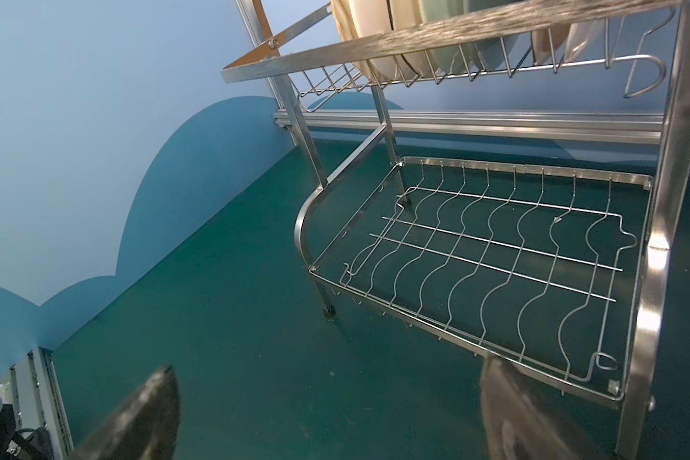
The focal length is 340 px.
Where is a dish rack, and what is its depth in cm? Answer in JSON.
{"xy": [516, 259], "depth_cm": 43.2}
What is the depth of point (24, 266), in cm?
62.4
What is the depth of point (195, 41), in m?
0.780
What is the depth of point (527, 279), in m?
0.410
